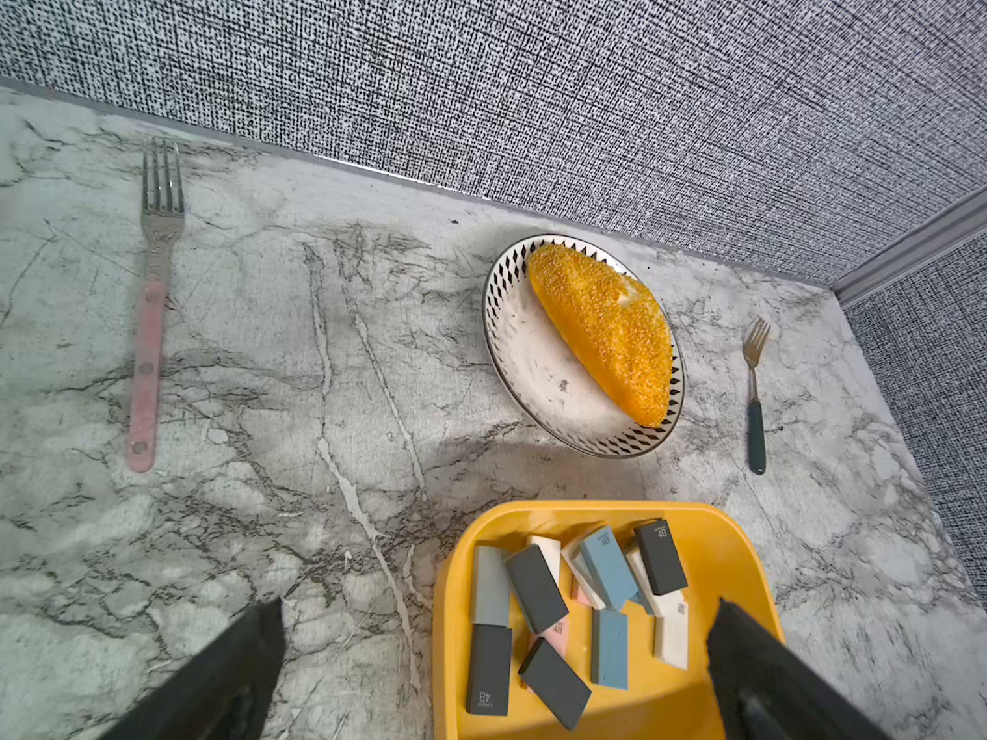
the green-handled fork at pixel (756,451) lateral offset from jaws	10.9in to the right
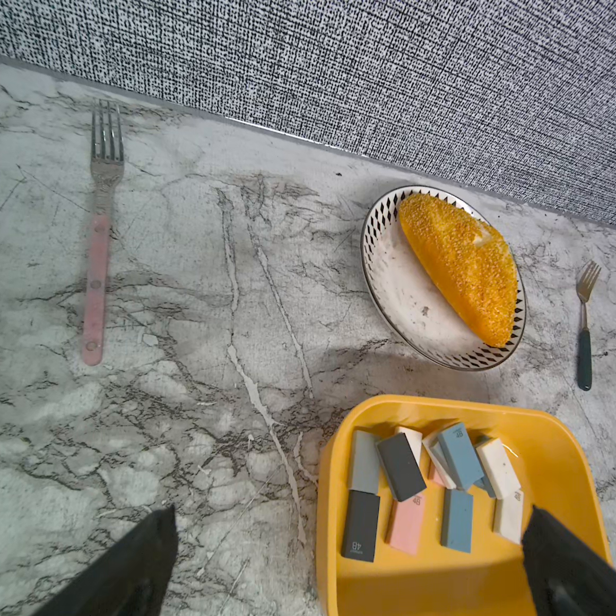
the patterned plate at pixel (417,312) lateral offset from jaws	3.1in to the right
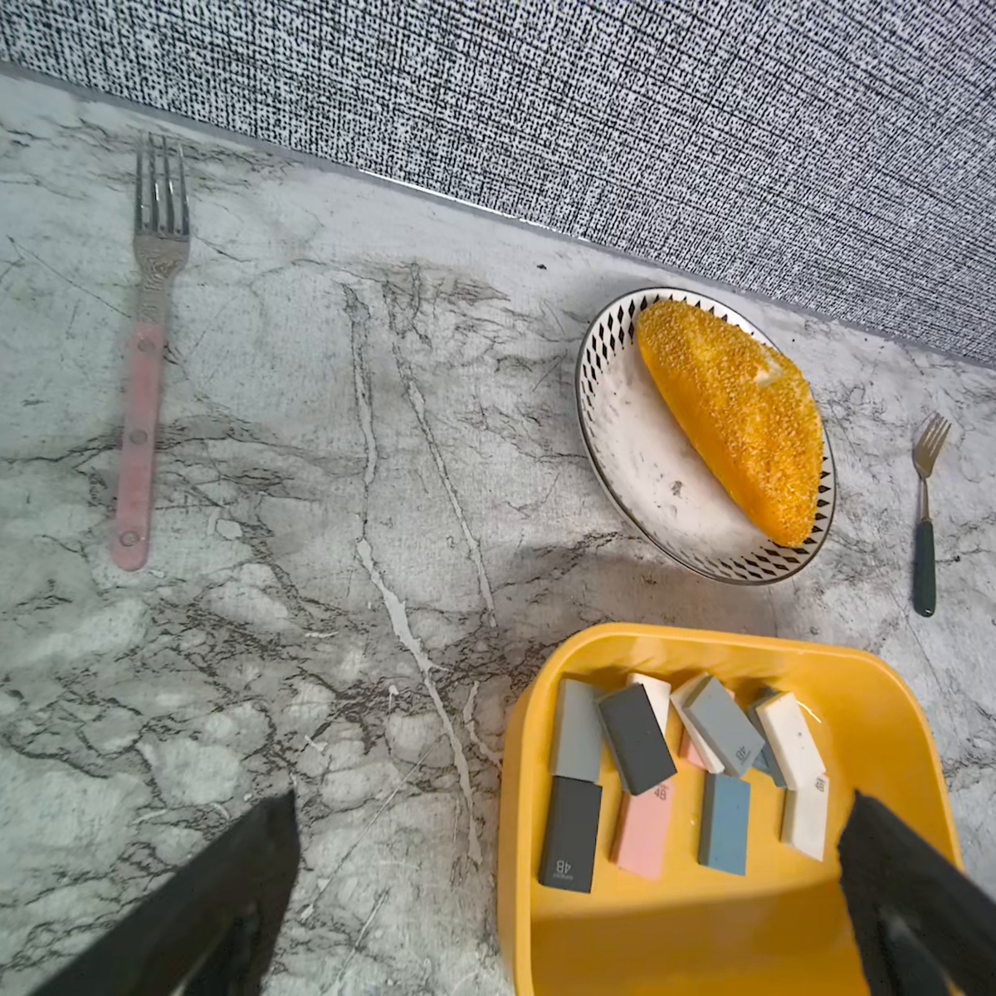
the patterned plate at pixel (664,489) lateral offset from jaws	2.8in to the right
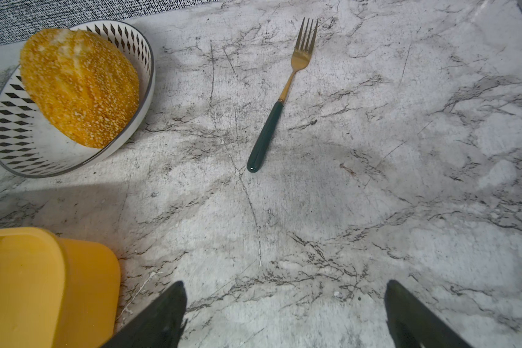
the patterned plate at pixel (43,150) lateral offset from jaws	12.0in to the left
